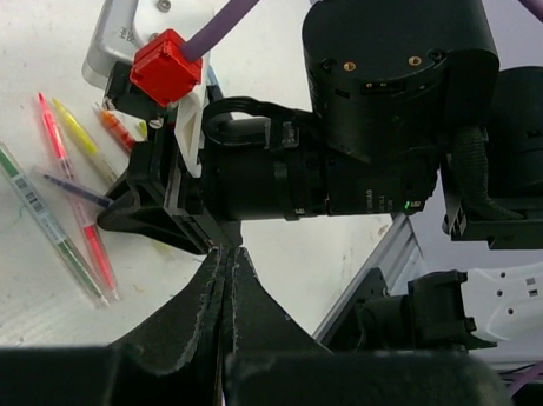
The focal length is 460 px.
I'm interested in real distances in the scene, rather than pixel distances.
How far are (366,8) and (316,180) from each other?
8.5 cm

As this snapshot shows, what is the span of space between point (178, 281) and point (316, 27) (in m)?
0.246

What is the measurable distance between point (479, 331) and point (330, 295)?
164 mm

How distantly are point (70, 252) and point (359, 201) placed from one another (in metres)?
0.182

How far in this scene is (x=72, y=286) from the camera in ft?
0.944

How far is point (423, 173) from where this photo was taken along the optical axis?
221 millimetres

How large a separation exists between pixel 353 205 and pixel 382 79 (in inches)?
3.55

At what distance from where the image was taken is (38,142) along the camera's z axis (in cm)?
28.8

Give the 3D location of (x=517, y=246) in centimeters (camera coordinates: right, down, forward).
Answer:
(11.9, 2.1, 22.6)

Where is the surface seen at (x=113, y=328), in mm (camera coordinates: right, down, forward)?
(-104, 83, 305)

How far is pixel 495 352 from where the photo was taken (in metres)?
0.770

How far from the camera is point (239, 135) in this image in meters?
0.230

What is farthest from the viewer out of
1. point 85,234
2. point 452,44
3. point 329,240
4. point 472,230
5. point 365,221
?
point 365,221

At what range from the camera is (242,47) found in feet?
1.684

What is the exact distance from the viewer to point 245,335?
0.260 feet

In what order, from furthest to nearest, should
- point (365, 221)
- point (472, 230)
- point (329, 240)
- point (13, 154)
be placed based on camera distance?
1. point (365, 221)
2. point (329, 240)
3. point (13, 154)
4. point (472, 230)

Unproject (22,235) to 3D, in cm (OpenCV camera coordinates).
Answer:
(-14.7, 2.0, 26.9)

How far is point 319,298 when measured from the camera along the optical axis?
1.727ft

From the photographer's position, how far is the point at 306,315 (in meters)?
0.498

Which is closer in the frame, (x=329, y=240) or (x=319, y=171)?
(x=319, y=171)

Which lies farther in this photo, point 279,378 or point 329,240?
point 329,240

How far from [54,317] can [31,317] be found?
1.4 centimetres

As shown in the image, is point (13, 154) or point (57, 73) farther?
point (57, 73)
